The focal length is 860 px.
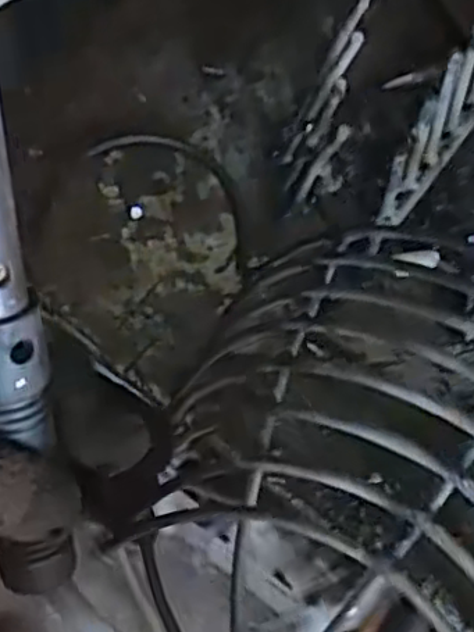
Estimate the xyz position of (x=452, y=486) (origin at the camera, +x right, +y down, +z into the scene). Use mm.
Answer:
(74, 58, 290)

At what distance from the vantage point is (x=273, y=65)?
1.603 feet

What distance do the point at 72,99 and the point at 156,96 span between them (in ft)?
0.14

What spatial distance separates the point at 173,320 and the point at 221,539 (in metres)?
0.72

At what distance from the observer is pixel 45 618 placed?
1168 millimetres

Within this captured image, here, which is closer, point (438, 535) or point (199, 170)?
point (438, 535)

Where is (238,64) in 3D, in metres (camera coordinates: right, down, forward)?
(0.001, -0.136, 0.484)

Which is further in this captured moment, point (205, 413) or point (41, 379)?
point (205, 413)

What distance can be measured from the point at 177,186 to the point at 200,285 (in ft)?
0.18

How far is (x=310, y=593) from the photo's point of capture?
1085 millimetres

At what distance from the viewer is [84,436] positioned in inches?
12.62

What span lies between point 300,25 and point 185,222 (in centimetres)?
14.6

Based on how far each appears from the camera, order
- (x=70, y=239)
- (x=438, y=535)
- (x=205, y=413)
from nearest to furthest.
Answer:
(x=438, y=535), (x=205, y=413), (x=70, y=239)

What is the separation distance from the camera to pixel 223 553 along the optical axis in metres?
1.08

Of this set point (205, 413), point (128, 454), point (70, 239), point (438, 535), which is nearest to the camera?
point (438, 535)

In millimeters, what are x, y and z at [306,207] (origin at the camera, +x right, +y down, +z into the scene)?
(35, -54, 437)

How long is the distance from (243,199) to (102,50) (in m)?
0.11

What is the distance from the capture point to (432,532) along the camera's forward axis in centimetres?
28.1

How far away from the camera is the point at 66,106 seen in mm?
457

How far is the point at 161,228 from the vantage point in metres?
0.43

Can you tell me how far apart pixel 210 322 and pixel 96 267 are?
0.206 feet

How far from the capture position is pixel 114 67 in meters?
0.47

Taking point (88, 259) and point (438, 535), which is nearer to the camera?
point (438, 535)
